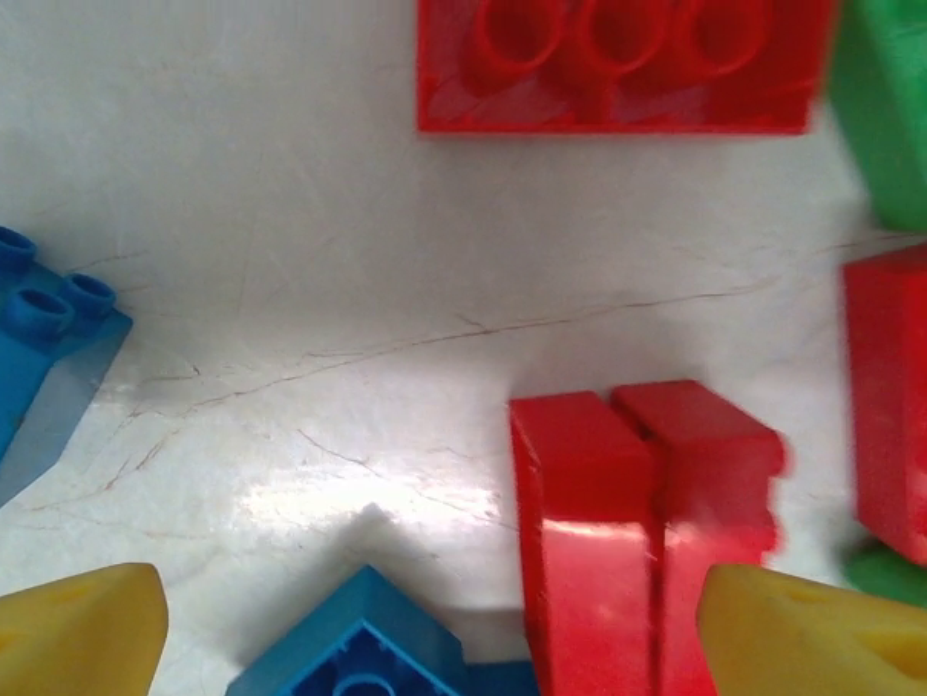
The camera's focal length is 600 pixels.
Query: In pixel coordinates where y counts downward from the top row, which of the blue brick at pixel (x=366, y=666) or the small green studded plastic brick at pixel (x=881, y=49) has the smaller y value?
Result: the small green studded plastic brick
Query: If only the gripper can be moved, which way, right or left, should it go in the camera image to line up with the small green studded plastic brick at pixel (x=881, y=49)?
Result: right
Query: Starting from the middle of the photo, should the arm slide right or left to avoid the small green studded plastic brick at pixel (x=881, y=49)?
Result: left
